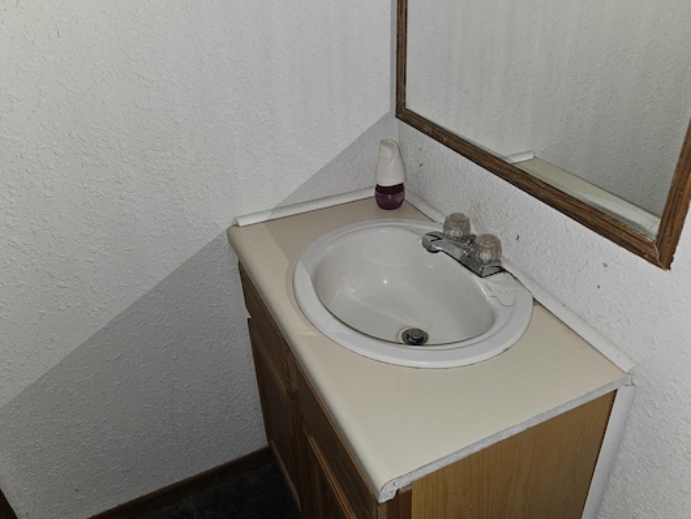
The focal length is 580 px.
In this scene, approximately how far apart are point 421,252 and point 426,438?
0.53m

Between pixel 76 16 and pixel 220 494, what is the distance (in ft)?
4.19

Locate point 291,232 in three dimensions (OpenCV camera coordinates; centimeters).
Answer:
(-12, -6, 133)

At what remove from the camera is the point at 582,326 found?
960 millimetres

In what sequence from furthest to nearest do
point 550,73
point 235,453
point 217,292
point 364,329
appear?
point 235,453
point 217,292
point 364,329
point 550,73

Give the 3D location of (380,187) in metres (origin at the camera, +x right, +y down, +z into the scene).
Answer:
(0.08, -0.17, 1.38)

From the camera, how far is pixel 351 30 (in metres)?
1.27

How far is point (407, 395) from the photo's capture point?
0.87m

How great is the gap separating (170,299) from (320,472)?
1.82ft

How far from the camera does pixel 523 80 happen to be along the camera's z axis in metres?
1.04

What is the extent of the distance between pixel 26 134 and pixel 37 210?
0.51ft

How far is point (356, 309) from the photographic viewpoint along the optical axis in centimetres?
125

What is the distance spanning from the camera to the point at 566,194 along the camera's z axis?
931 mm

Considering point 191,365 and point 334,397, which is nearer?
point 334,397

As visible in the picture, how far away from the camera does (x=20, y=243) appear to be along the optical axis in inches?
47.1

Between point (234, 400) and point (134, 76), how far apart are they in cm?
89

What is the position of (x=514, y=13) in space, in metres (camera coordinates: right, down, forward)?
(0.30, -0.44, 1.03)

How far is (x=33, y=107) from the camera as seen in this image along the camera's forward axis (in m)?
1.09

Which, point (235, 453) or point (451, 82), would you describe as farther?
point (235, 453)

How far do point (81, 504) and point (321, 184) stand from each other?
1.05m

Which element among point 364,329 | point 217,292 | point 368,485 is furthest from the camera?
point 217,292

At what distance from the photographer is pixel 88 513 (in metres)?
1.57

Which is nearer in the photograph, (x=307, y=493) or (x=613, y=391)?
(x=613, y=391)
